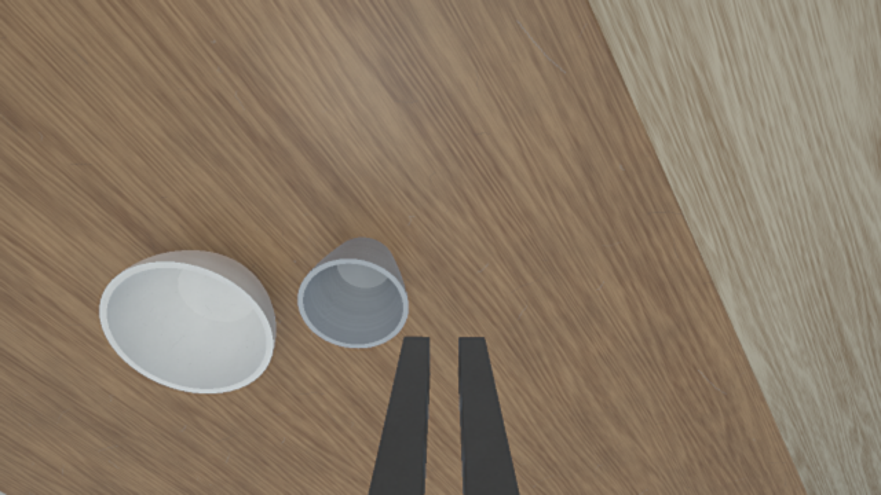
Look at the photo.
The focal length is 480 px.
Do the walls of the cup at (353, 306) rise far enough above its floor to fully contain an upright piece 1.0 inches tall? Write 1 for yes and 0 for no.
1
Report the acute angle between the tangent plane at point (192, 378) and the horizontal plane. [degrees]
81
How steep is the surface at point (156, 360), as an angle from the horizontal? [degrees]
78
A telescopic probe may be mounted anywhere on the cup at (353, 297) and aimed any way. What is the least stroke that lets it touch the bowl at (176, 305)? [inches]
1.0
